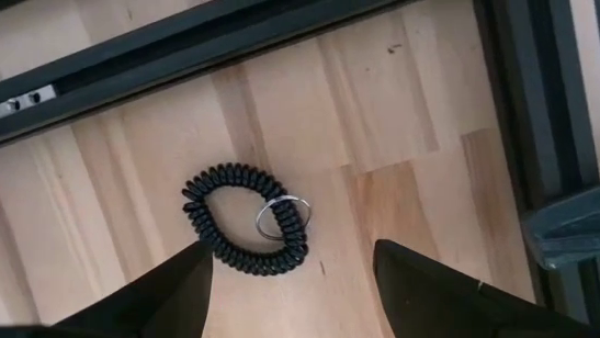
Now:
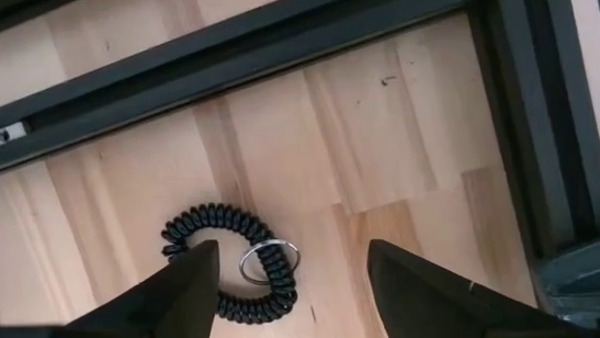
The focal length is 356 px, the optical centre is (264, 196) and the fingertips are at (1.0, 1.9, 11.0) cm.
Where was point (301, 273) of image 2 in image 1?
[312, 228]
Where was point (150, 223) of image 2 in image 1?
[171, 182]
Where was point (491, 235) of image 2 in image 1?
[487, 191]
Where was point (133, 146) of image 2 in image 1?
[154, 109]
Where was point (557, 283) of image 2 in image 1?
[544, 230]
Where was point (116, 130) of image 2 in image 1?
[141, 92]
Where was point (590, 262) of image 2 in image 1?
[574, 211]
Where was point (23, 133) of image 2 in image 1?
[53, 95]
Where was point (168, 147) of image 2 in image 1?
[188, 111]
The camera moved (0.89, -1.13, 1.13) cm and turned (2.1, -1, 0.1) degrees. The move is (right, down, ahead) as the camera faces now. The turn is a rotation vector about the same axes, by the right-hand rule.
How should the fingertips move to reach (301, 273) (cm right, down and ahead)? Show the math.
In image 1: (312, 228)
Lens distortion: small
Without the rotation = (312, 228) rotated by (-2.1, 1, -0.1) degrees = (319, 241)
Shift in y = 241 - 273 = -32 px
Pixels from centre = 241 - 196 = 45 px
Depth = (focal length * move down - pixels from centre * move ahead) / shift = (356 * (-1.13) - 45 * 1.13) / (-32) = (-402.28 - 50.85) / (-32) = -453.13 / (-32) = 14.2 cm
Right of the camera = (x - centre x) * depth / focal length = (301 - 264) * 14.2 / 356 = 1.5 cm
Down from the camera = (y - centre y) * depth / focal length = (273 - 196) * 14.2 / 356 = 3.1 cm
From the fingertips = (right, down, depth) - fingertips = (1.5, 3.1, 14.2) - (1.0, 1.9, 11.0) = (0.5, 1.2, 3.2) cm
Would closing now pinch that exact spot? no
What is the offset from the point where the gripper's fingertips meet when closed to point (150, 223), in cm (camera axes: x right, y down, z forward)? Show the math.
In image 1: (171, 182)
Lens distortion: small
Without the rotation = (171, 182) rotated by (-2.1, 1, -0.1) degrees = (178, 195)
Shift in x = 178 - 150 = 28 px
Pixels from centre = 178 - 264 = -86 px
Depth = (focal length * move right - pixels from centre * move ahead) / shift = (356 * 0.89 - (-86) * 1.13) / 28 = (316.84 - (-97.18)) / 28 = 414.02 / 28 = 14.8 cm
Right of the camera = (x - centre x) * depth / focal length = (150 - 264) * 14.8 / 356 = -4.7 cm
Down from the camera = (y - centre y) * depth / focal length = (223 - 196) * 14.8 / 356 = 1.1 cm
From the fingertips = (right, down, depth) - fingertips = (-4.7, 1.1, 14.8) - (1.0, 1.9, 11.0) = (-5.7, -0.8, 3.8) cm
Would closing now pinch that exact spot? no
